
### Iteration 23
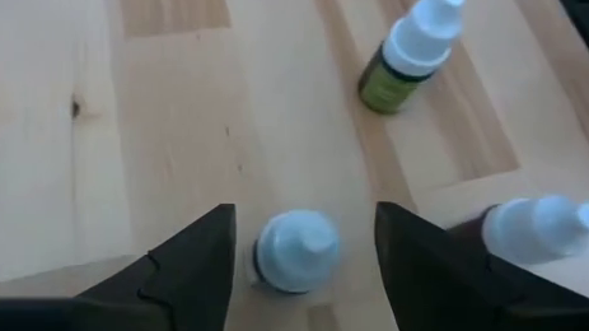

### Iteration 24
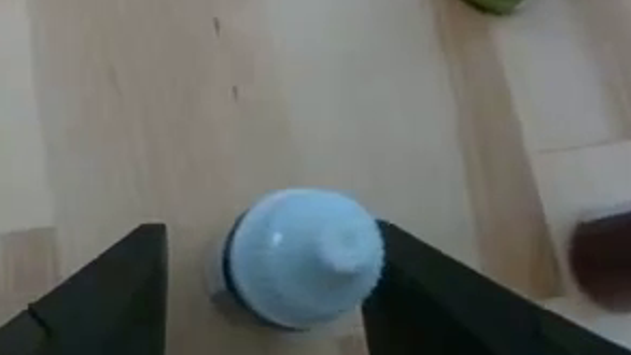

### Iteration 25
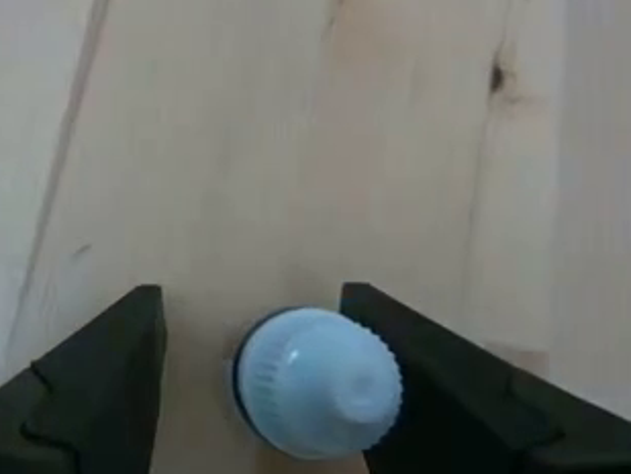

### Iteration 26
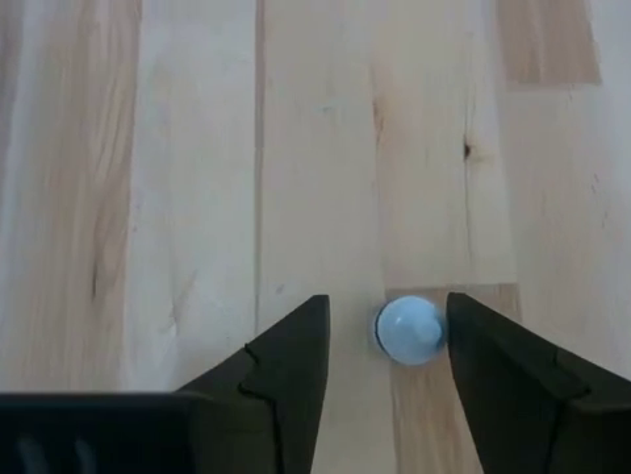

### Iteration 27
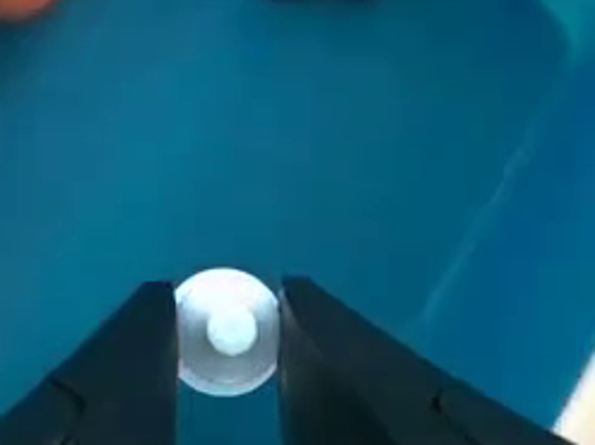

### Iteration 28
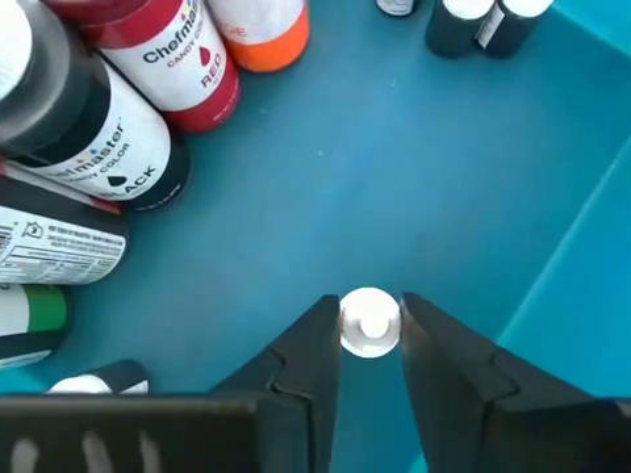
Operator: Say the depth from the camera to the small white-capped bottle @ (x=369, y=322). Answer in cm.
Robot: 10.2 cm
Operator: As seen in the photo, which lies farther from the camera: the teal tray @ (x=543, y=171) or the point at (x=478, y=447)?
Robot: The teal tray @ (x=543, y=171)
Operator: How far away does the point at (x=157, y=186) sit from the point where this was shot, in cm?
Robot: 14.3 cm
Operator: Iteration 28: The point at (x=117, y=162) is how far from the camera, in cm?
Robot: 11.9 cm
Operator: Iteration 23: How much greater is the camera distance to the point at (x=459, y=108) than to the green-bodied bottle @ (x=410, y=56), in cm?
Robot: 3.4 cm
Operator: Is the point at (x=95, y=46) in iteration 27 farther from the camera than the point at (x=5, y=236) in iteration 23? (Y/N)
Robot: Y
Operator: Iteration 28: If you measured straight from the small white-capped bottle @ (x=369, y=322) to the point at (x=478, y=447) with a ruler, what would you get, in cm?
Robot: 4.5 cm
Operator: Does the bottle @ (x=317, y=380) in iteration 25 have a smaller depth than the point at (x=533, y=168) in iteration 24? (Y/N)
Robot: Y
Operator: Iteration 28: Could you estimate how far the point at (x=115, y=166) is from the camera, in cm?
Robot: 11.9 cm
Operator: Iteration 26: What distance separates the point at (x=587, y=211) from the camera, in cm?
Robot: 14.6 cm
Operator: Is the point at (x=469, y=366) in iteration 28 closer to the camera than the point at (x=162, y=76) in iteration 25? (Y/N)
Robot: Y
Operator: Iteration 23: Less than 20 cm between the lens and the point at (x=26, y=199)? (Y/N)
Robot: Y
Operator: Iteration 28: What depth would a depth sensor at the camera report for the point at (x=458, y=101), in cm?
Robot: 16.3 cm
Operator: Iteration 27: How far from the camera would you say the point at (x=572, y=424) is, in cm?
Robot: 20.6 cm
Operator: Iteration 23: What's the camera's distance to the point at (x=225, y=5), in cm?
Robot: 15.2 cm
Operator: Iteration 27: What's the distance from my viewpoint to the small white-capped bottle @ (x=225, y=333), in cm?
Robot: 10.5 cm
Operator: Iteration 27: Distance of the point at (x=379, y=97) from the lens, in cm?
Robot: 21.0 cm
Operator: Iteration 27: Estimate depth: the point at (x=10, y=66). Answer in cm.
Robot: 19.2 cm
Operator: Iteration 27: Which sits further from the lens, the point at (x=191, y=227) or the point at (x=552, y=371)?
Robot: The point at (x=191, y=227)
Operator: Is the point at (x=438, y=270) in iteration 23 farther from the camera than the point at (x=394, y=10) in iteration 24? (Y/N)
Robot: N
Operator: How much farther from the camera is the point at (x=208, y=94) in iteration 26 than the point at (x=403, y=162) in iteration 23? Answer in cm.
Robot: 2.2 cm
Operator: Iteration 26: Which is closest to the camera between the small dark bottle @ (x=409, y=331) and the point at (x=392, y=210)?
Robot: The small dark bottle @ (x=409, y=331)
